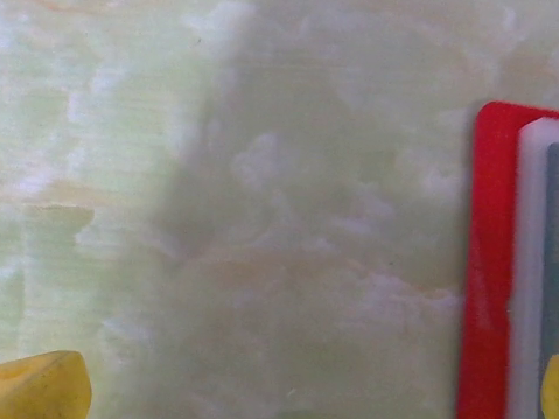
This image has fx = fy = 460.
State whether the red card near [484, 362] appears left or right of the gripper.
For the red card near [484, 362], it's right.
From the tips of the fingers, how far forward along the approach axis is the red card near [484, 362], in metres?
About 0.012 m.
